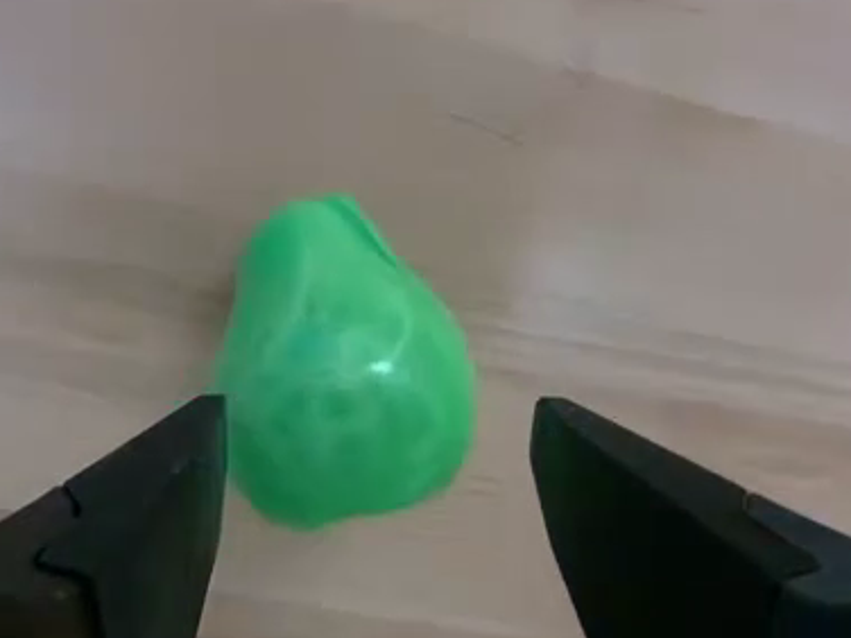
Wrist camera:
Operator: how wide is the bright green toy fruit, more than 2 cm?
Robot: Yes.
